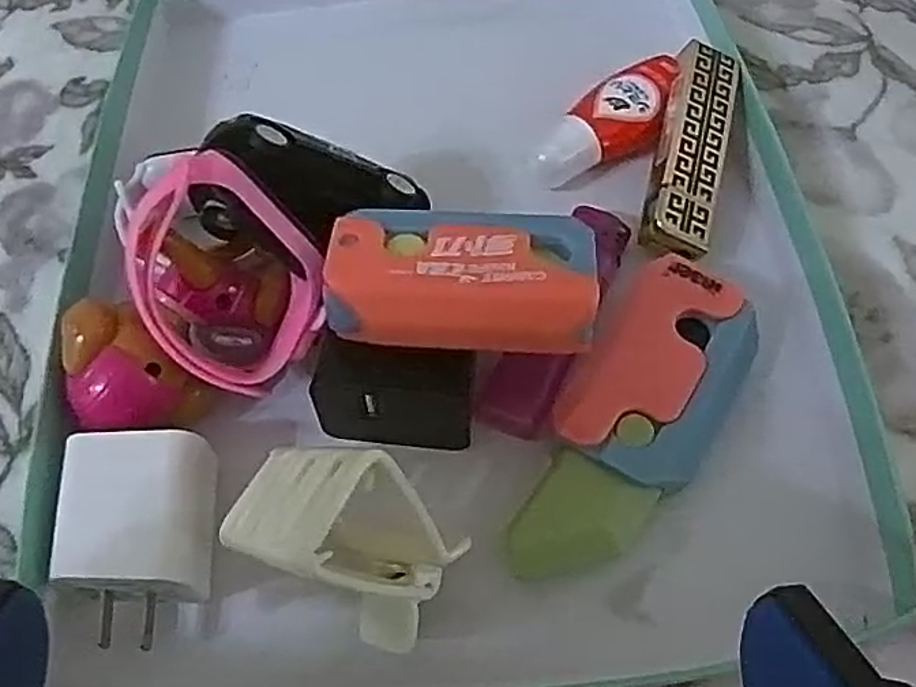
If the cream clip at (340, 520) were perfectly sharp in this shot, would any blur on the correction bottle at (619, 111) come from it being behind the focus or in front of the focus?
Behind the focus

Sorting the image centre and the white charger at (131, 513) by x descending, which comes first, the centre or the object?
The centre

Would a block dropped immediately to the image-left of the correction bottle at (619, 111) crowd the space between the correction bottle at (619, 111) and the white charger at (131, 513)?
Yes

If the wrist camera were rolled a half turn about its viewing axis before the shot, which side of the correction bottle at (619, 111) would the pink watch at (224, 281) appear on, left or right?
Right

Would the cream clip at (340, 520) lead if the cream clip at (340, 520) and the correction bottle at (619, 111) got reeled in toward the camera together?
Yes

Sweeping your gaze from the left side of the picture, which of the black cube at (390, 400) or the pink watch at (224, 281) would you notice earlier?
The pink watch

